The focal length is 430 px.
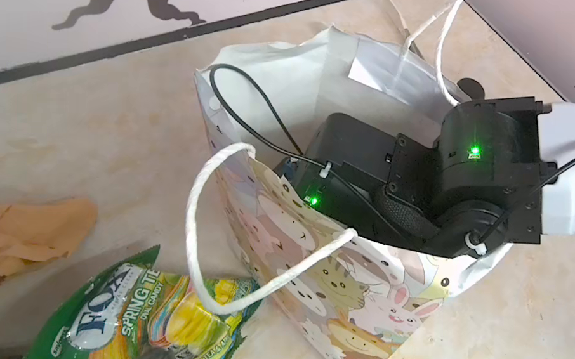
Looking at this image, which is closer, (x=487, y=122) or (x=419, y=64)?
(x=487, y=122)

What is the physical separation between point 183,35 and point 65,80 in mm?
172

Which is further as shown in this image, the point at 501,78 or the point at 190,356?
the point at 501,78

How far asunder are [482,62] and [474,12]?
0.144 metres

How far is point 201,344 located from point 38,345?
118 millimetres

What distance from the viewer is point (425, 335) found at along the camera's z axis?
1.548 ft

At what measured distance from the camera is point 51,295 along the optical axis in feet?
1.565

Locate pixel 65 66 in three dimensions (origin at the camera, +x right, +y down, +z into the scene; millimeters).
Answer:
(-291, -147, 642)

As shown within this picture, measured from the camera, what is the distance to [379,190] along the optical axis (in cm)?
26.8

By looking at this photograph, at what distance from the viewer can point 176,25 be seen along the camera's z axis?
27.55 inches

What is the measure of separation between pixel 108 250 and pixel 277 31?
0.388 metres

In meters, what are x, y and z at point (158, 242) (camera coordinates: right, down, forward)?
(-0.131, 0.060, 0.508)

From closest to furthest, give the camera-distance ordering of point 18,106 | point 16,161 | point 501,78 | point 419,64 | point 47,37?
point 419,64, point 16,161, point 18,106, point 47,37, point 501,78

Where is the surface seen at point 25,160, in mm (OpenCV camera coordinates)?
(-280, -25, 546)

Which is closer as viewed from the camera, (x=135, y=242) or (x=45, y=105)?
(x=135, y=242)

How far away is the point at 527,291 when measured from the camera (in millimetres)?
502

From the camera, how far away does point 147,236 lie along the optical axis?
51.0 centimetres

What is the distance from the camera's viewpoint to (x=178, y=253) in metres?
0.504

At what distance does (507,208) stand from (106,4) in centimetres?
59.4

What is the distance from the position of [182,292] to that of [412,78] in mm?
273

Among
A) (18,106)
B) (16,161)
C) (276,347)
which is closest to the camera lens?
(276,347)

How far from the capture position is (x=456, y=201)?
23.9 centimetres

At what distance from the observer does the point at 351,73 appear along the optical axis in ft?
1.169
